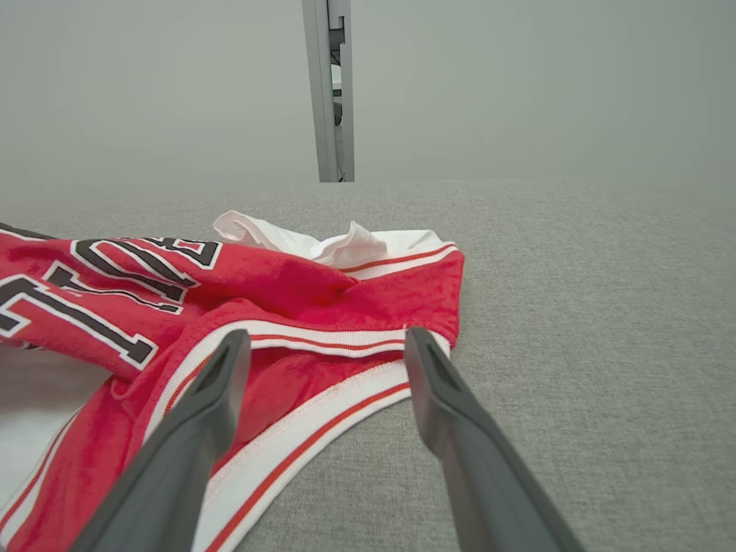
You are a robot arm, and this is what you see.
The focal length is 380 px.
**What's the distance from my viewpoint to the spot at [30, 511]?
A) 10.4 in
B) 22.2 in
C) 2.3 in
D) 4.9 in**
D

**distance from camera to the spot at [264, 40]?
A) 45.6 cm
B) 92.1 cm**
A

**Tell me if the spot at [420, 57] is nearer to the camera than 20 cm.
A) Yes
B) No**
B

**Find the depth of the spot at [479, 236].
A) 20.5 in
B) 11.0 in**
B

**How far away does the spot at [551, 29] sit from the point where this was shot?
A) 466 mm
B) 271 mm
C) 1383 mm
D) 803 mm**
A

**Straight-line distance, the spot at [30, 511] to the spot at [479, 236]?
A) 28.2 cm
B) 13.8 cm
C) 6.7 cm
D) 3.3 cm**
A

